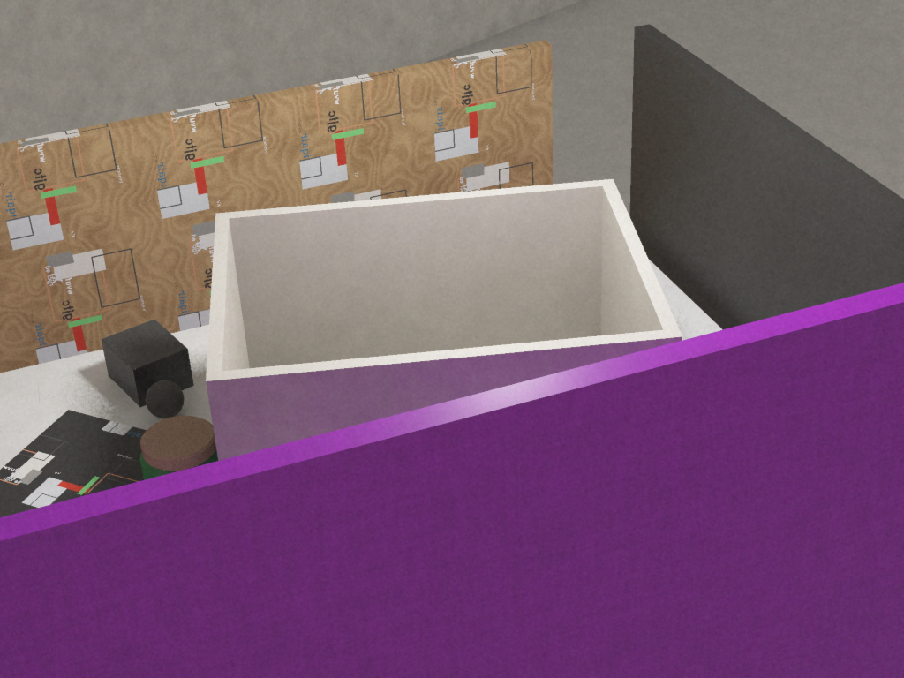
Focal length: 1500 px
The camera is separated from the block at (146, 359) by 1.58 meters.
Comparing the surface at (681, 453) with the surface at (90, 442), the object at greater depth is the surface at (90, 442).
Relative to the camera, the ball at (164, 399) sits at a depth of 1.55 meters.
